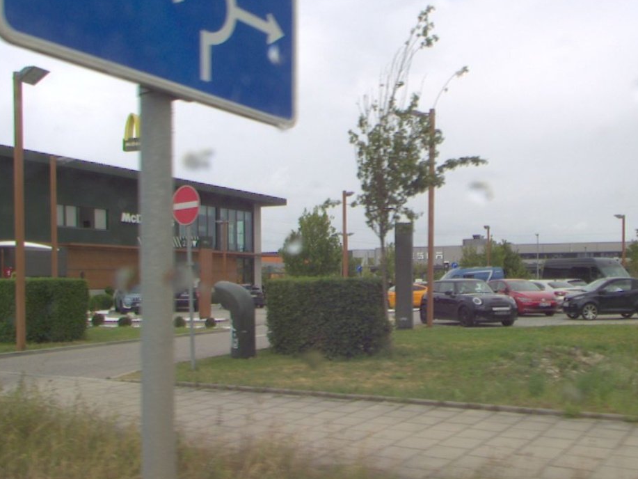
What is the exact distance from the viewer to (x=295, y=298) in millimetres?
13085

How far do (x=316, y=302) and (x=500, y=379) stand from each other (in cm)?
435

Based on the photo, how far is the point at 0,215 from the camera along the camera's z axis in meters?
43.3

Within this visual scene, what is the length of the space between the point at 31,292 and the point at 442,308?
1168 centimetres

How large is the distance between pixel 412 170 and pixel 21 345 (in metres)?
9.58

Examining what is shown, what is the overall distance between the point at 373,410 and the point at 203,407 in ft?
6.81

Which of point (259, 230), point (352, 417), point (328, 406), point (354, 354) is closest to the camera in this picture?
point (352, 417)

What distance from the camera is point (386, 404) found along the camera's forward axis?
7786mm

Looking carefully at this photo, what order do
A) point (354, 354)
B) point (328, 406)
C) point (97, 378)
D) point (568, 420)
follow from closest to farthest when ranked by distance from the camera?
point (568, 420) → point (328, 406) → point (97, 378) → point (354, 354)

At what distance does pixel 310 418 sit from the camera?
23.7 feet

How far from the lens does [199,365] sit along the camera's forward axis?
11080 mm

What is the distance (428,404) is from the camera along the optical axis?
300 inches

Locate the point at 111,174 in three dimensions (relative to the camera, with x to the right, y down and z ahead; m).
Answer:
(-14.31, -4.25, 49.03)

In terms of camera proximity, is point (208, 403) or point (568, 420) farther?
point (208, 403)

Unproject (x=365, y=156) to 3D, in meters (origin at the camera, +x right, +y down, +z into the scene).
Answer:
(0.83, -1.37, 12.05)

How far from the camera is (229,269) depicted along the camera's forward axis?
62.3 metres

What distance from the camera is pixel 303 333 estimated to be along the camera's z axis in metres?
12.9

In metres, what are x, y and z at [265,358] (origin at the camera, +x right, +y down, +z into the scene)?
(-0.97, 2.11, 12.61)

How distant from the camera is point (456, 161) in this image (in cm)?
1297

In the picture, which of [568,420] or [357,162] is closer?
[568,420]

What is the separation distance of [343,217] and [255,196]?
29359mm

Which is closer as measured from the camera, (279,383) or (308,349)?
(279,383)

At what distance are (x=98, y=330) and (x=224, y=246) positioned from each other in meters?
29.5
